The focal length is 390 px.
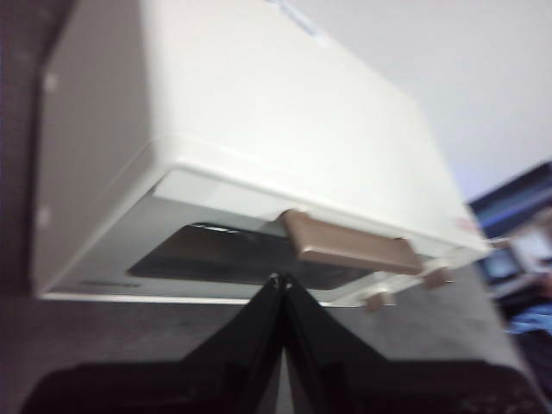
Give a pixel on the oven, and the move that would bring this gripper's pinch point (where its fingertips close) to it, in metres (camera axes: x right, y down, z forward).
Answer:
(259, 112), offset (-0.014, -0.081, 0.089)

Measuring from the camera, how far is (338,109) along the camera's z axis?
29.1 centimetres

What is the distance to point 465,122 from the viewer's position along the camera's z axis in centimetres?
110.6

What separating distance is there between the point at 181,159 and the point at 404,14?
0.728m

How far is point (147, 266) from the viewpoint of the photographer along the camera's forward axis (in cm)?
25.1

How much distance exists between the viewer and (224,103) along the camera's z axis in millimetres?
193

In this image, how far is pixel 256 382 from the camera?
0.080 meters

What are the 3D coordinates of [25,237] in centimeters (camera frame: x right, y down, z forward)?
(-19.4, 2.3, 29.7)

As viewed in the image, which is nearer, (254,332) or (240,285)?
(254,332)

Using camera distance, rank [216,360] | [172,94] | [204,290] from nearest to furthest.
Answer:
[216,360]
[172,94]
[204,290]

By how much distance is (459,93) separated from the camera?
0.984m

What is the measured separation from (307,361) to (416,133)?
1.200 ft

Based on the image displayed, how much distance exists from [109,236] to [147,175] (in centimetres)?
6.2

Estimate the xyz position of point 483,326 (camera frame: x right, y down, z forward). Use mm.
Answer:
(407, 242, 801)

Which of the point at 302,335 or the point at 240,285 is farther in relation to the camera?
the point at 240,285

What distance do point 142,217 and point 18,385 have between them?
0.530 feet

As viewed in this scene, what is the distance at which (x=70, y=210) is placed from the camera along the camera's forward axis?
217 mm

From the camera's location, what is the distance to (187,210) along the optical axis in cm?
19.4
